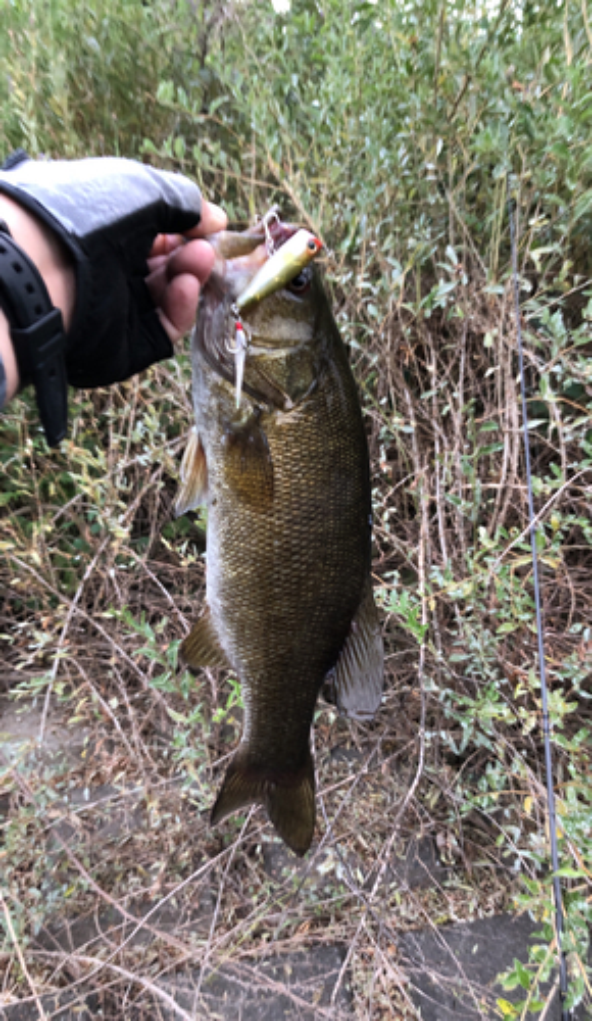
Query: What distance separates the fishing lure at pixel (280, 268) from the fish at pixel (280, 525)?
Result: ~5.5 inches
Query: What distance separates the spot at pixel (70, 252) from the spot at pixel (256, 435)?
Result: ~5.7 inches
Query: What distance separates the spot at pixel (92, 250) from the spot at pixel (297, 621)?
Result: ~9.6 inches
Query: Under 33 inches from the camera, the spot at pixel (70, 252)?
Result: Yes
Query: Which one is more in the foreground, the fish or the fishing lure?
Result: The fishing lure
Query: Range to the spot at pixel (297, 621)?
Result: ~14.5 inches
Query: What distance is the spot at pixel (256, 435) from the camera at?
Result: ~13.9 inches
